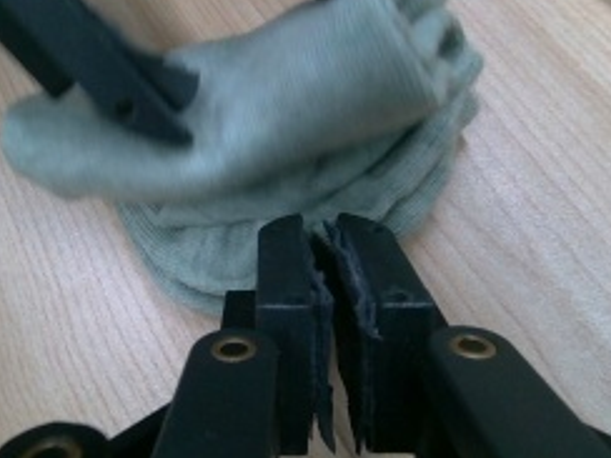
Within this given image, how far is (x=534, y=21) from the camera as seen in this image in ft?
0.43

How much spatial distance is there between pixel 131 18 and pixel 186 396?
126 mm

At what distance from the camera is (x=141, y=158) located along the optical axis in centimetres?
8.9

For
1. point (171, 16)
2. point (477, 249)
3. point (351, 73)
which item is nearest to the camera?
point (351, 73)

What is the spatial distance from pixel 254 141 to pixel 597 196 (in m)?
0.07

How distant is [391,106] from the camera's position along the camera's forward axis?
74mm

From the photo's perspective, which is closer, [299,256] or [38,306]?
[299,256]

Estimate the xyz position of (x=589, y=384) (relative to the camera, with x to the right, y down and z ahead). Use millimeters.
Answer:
(52, 29, 104)

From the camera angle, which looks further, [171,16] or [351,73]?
[171,16]

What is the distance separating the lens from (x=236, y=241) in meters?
0.10

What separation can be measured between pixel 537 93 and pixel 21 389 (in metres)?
0.13

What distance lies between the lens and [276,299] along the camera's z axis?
0.210ft

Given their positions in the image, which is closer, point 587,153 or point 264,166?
point 264,166

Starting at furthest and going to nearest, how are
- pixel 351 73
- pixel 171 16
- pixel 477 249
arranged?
pixel 171 16 → pixel 477 249 → pixel 351 73

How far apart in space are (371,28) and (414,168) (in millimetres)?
32

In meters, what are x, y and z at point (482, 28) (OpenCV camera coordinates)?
(0.042, -0.048, 0.132)

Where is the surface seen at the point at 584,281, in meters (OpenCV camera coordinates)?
(0.054, 0.010, 0.110)

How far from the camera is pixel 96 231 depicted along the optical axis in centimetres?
12.6

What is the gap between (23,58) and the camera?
78mm

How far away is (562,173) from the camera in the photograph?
118 mm

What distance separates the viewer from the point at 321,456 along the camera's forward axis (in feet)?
0.33

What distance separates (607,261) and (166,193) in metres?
0.09

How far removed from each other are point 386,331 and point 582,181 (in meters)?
0.08
